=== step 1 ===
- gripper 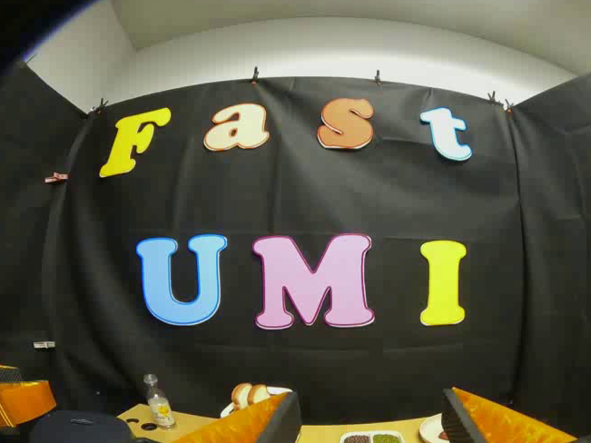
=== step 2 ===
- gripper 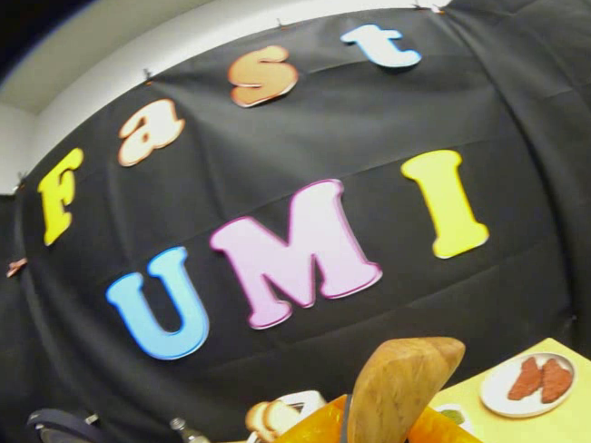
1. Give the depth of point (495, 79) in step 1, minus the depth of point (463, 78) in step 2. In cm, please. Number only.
51.5
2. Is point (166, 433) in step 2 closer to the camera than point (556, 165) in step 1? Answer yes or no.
yes
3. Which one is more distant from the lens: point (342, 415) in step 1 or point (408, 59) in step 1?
point (408, 59) in step 1
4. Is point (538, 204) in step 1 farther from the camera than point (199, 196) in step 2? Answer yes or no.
yes
